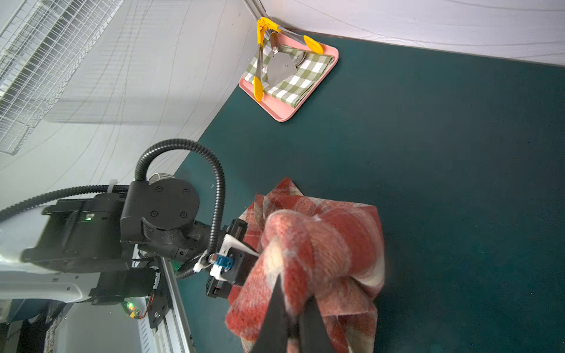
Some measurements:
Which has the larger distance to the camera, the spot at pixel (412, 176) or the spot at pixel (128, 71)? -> The spot at pixel (128, 71)
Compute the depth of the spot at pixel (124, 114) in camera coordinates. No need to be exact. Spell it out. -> Five hundred seventy-eight millimetres
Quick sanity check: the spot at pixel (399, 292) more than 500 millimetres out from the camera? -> Nope
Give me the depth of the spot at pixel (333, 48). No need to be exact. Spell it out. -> Five hundred seven millimetres
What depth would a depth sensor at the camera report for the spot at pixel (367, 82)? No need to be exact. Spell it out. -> Four hundred thirty-one millimetres
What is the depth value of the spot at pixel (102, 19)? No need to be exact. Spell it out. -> Four hundred sixty-eight millimetres
